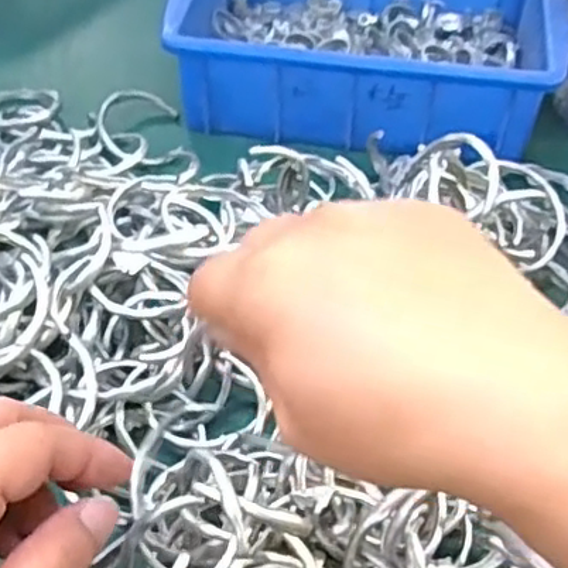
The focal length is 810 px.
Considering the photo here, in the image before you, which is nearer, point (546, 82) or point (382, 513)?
point (382, 513)

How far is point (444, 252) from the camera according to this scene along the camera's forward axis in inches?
8.00

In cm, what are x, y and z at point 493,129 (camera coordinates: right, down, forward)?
(12.7, -9.4, 49.5)

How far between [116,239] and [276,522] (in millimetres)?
160

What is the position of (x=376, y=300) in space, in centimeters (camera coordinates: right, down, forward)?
(2.2, 0.4, 18.9)

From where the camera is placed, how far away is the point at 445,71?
0.48 m

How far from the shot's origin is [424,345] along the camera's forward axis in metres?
0.18

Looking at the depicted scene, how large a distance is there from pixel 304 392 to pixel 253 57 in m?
0.33

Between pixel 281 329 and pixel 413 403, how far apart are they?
0.119 ft

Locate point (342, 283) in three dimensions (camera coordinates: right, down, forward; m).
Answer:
(0.014, 0.000, 0.191)

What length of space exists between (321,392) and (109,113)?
1.270 ft

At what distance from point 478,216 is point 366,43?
0.813ft

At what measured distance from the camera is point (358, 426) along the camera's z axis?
188mm

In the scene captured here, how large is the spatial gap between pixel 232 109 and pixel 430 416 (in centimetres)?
36.9

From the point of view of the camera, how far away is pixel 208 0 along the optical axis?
0.55 metres

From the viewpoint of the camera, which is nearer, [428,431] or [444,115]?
[428,431]

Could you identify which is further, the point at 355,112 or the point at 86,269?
the point at 355,112

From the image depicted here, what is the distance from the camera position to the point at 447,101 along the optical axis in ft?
1.60

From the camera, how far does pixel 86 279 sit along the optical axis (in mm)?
366

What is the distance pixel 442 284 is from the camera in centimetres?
19.2

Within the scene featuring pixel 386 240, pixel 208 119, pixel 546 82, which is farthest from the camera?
pixel 208 119

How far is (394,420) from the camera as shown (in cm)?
18.5

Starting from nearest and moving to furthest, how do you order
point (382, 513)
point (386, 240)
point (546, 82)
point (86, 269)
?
point (386, 240)
point (382, 513)
point (86, 269)
point (546, 82)
